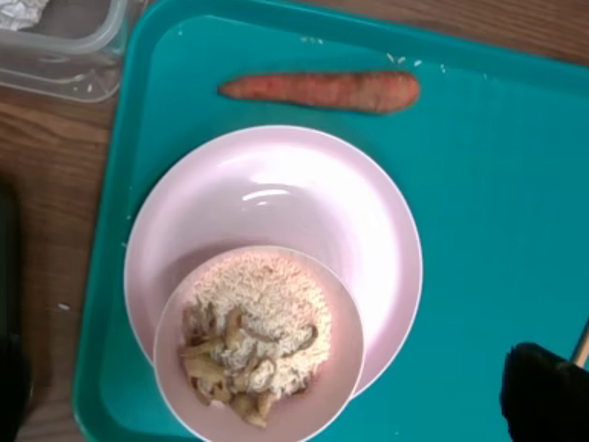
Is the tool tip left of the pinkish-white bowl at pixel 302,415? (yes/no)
yes

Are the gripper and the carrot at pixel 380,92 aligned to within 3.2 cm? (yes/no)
no

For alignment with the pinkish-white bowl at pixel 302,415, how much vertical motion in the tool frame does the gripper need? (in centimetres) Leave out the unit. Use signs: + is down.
+18.5

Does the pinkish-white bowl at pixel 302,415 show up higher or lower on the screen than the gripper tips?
lower

